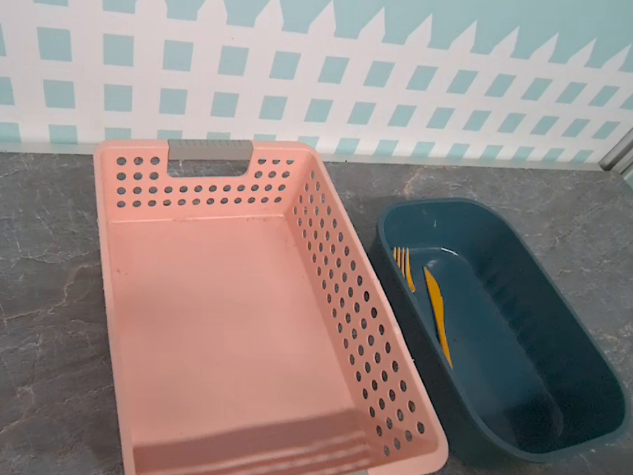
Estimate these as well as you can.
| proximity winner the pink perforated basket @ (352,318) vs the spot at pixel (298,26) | pink perforated basket @ (352,318) |
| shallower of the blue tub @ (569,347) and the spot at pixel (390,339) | spot at pixel (390,339) |
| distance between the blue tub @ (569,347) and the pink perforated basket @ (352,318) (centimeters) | 21.4 |
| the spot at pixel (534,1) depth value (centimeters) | 60.6 |
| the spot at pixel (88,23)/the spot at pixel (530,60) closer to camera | spot at pixel (88,23) |
